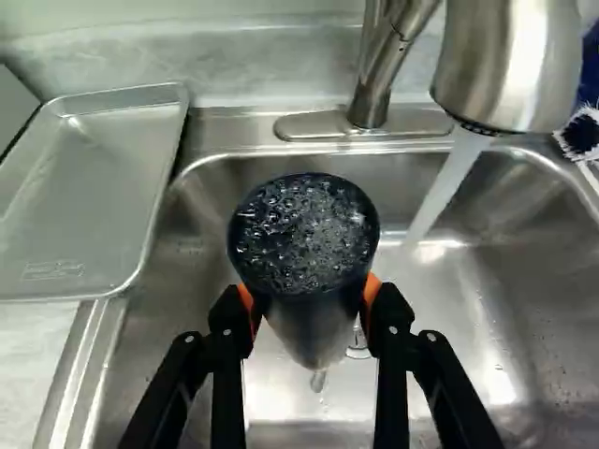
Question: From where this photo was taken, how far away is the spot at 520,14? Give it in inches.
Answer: Around 2.7 in.

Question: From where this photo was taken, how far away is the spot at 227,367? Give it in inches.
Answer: Around 4.1 in.

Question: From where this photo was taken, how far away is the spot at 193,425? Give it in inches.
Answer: Around 9.3 in.

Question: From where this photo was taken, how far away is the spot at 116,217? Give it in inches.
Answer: Around 10.0 in.

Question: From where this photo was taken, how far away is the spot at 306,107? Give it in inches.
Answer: Around 13.9 in.

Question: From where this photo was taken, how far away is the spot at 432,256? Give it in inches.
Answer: Around 18.0 in.

